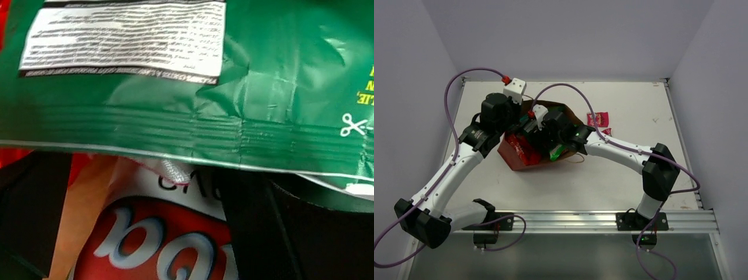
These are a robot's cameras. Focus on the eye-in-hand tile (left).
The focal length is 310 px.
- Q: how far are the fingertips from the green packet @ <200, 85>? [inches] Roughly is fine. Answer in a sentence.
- The gap is 3 inches.
